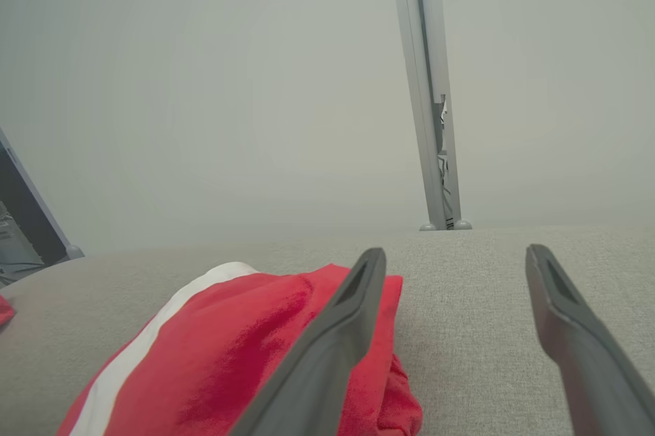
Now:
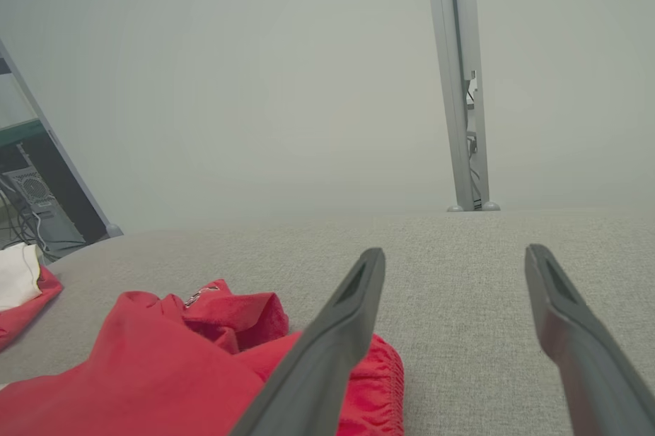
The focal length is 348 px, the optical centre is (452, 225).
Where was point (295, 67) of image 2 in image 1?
[266, 87]
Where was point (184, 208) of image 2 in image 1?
[149, 228]
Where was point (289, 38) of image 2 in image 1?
[260, 59]
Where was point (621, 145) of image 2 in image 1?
[585, 164]
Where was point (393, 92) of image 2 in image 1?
[365, 113]
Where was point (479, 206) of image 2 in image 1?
[451, 225]
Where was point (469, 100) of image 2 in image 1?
[440, 122]
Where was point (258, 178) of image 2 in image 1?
[227, 197]
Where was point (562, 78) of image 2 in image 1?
[527, 101]
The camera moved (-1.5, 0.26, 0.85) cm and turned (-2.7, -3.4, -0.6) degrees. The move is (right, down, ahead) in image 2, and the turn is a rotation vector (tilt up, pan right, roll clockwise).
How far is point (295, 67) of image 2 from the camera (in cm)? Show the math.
Same point in image 1: (266, 87)
Lens distortion: small
With the camera's turn undone = (266, 87) rotated by (2.7, 3.4, 0.6) degrees = (290, 70)
Disparity in x = 290 - 295 = -5 px, too small to triangulate
Estimated depth ≈ 65.3 cm
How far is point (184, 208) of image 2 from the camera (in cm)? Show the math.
Same point in image 1: (149, 228)
Lens distortion: small
With the camera's turn undone = (149, 228) rotated by (2.7, 3.4, 0.6) degrees = (183, 209)
Disparity in x = 183 - 184 = -1 px, too small to triangulate
Estimated depth ≈ 85.8 cm
